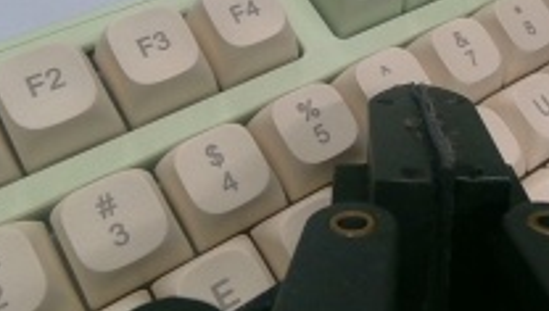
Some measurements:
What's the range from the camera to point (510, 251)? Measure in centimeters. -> Its depth is about 6.5 centimeters.
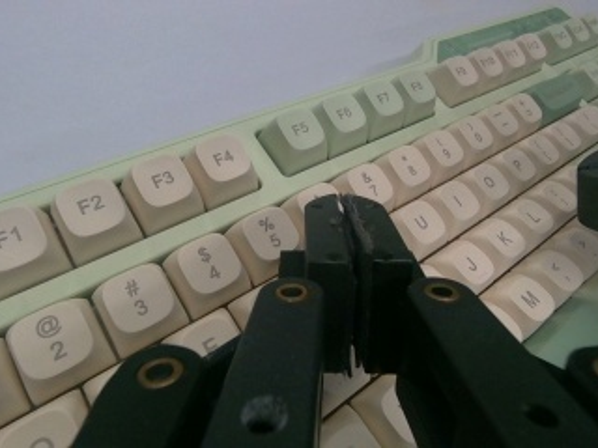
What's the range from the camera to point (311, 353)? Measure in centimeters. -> Its depth is about 5.7 centimeters.
